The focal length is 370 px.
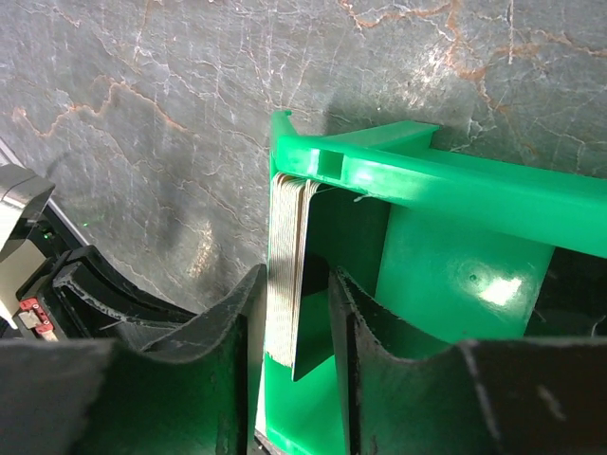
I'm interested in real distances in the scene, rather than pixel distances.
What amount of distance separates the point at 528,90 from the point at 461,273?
0.07 meters

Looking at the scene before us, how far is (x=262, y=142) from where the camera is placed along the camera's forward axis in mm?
205

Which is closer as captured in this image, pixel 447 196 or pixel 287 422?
pixel 447 196

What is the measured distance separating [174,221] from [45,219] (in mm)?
198

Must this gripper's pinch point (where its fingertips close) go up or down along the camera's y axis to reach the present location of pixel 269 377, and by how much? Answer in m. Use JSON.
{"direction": "down", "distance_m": 0.040}

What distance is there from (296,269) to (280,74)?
0.361 ft

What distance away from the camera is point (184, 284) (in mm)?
291

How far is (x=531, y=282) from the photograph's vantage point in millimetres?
144

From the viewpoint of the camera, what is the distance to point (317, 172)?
0.317ft

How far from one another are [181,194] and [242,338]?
19.4 cm

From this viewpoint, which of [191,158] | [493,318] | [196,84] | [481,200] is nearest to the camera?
[481,200]

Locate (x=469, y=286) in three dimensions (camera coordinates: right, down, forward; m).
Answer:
(0.072, 0.025, 0.159)

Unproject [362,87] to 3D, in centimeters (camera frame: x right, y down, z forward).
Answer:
(2.7, -6.3, 16.4)

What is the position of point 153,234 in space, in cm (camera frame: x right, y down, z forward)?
(-11.8, 0.5, 29.4)

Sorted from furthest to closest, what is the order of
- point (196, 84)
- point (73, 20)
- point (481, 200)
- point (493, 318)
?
point (73, 20)
point (196, 84)
point (493, 318)
point (481, 200)

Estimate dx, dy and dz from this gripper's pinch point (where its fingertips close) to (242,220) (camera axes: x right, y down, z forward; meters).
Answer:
(-0.035, -0.023, 0.083)

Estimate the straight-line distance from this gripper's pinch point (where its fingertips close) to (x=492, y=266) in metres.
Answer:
0.08

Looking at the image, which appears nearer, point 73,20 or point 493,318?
point 493,318

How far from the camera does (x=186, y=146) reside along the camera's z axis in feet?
0.79

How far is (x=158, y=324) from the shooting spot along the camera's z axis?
22.8 cm

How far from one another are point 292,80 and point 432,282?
0.385 feet

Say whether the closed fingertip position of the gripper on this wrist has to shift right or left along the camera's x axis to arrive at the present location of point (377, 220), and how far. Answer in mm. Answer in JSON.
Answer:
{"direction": "right", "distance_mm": 35}

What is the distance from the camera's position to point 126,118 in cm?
26.7

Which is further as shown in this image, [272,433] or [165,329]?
[165,329]

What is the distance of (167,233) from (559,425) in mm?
282

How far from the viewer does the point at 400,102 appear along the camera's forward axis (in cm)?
15.7

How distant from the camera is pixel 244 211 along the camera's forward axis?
22.9 centimetres
